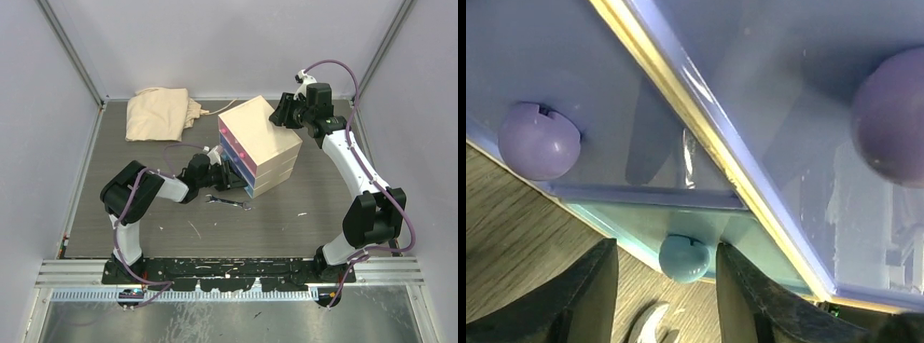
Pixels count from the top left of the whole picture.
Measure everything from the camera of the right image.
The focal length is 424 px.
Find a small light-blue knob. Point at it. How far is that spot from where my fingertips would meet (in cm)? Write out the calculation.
Where the fingertips would meet: pixel (665, 250), depth ≈ 14.9 cm
Small light-blue knob: pixel (683, 258), depth ≈ 14.5 cm
Ahead = object depth − fingertip depth = 14.5 − 14.9 = -0.4 cm
Right of the fingertips ≈ 0.6 cm
Down from the fingertips ≈ 0.3 cm
Straight-line distance = √(ahead² + right² + down²) = √((-0.4)² + 0.6² + 0.3²) = 0.8 cm
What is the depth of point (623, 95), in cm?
8.2
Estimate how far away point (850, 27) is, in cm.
5.6
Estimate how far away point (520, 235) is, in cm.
14.3
